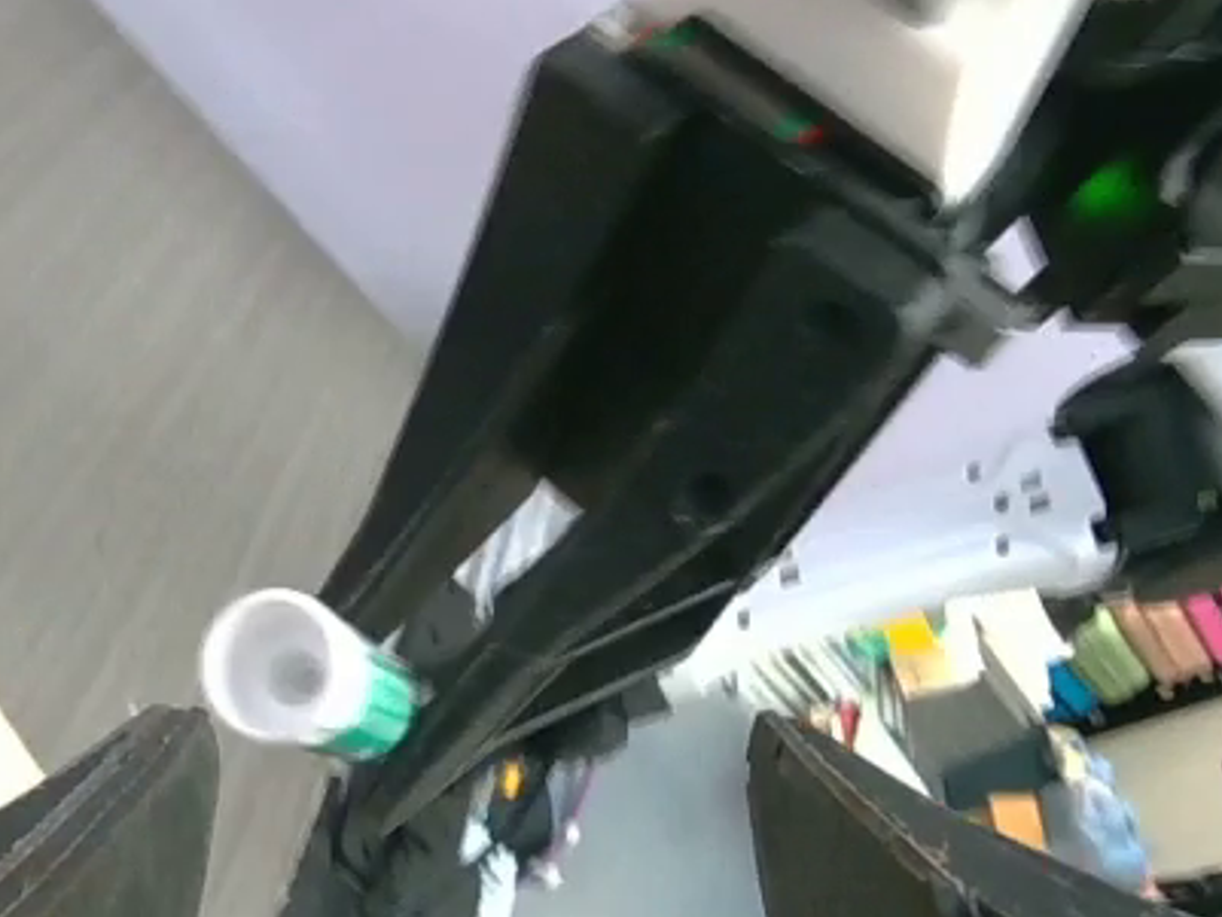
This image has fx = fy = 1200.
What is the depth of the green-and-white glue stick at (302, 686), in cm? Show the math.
Actual span ≈ 1.9 cm
Opposite edges: (261, 742), (348, 625)
Span in pixels = √((348 - 261)² + (742 - 625)²) = 146 px
Depth = focal length × actual span / span in pixels = 1200 × 1.9 / 146 = 15.6 cm
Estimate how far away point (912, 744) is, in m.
1.127
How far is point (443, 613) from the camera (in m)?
0.631
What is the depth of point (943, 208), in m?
0.170
